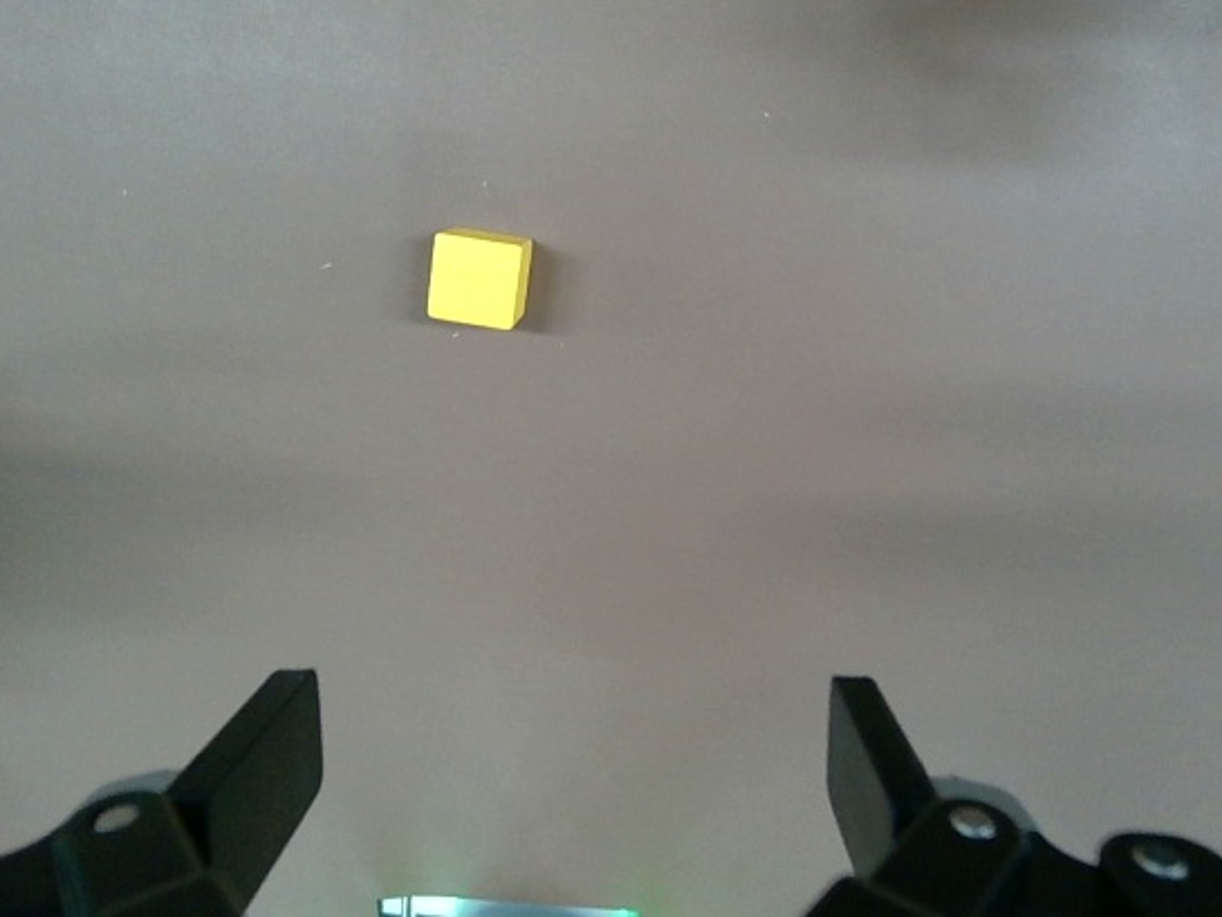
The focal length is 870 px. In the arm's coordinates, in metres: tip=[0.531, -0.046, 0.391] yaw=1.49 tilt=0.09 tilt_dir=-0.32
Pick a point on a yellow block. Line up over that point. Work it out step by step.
Yellow block: at (478, 267)
Going straight down, the gripper lands at: (630, 348)
Error right in the image ≈ -0.084 m
Error up in the image ≈ 0.055 m
Image right, in the arm's axes = (cos(yaw), sin(yaw)) = (cos(1.49), sin(1.49)) = (0.081, 0.997)
Image up, in the arm's axes = (-sin(yaw), cos(yaw)) = (-0.997, 0.081)
Move = error right × image right + error up × image up = -0.084 × (0.081, 0.997) + 0.055 × (-0.997, 0.081) = (-0.062, -0.079) m
New position = tip + move = (0.531, -0.046) + (-0.062, -0.079) = (0.469, -0.125) m
Distance to move = √((-0.062)² + (-0.079)²) = 0.100 m
Lined up to begin with (within 0.02 m)? 0.100 ≥ 0.02, so no
